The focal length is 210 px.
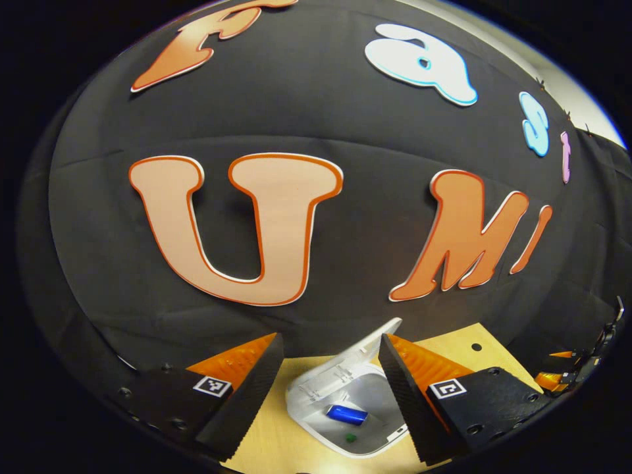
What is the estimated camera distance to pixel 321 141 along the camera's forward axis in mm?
245

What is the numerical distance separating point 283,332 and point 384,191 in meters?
0.403

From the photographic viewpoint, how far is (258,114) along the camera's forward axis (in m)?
0.220

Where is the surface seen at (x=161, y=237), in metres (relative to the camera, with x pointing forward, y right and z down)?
(0.276, -0.250, -0.002)

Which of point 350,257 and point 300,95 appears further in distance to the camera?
point 350,257

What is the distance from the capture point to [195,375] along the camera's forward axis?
6.6cm

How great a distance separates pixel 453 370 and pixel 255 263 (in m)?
0.296

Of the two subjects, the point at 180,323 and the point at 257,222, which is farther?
the point at 180,323

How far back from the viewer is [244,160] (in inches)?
8.84

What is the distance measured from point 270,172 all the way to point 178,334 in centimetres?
50.4

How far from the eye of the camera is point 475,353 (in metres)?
0.566

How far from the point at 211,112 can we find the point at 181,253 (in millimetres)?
246

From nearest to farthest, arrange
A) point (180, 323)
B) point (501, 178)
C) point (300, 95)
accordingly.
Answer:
point (300, 95) < point (501, 178) < point (180, 323)

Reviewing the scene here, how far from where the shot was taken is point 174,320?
375 mm

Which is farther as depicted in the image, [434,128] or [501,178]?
[501,178]

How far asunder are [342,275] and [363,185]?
17.2 cm

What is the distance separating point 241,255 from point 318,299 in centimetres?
17.1

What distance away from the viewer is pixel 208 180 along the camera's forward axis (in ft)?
0.803

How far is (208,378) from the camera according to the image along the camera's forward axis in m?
0.066

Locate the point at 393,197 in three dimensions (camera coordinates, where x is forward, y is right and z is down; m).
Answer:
(0.290, 0.112, -0.067)

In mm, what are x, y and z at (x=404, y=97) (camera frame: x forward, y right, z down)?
(229, 126, -240)

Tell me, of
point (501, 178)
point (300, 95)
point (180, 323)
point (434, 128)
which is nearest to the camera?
point (300, 95)

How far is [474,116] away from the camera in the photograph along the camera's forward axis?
0.248 metres
